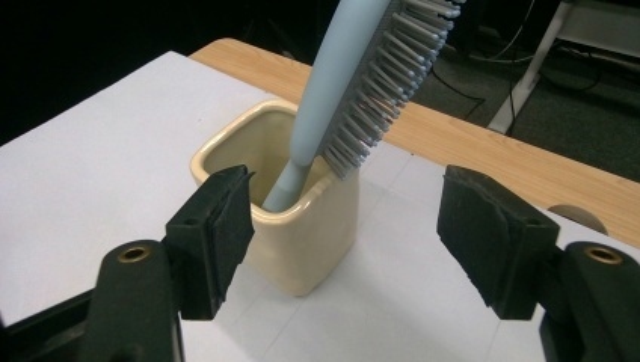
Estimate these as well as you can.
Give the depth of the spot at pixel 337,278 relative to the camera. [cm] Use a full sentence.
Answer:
Measured from the camera, the spot at pixel 337,278 is 25.1 cm away.
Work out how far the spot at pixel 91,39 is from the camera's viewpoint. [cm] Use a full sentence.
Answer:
From where the picture was taken, the spot at pixel 91,39 is about 90.2 cm away.
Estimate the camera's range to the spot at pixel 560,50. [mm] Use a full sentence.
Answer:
The estimated depth of the spot at pixel 560,50 from the camera is 1581 mm.
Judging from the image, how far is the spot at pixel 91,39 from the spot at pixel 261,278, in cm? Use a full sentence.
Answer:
The 3D distance between the spot at pixel 91,39 and the spot at pixel 261,278 comes to 99.1 cm.
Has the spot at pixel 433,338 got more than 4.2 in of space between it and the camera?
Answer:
yep
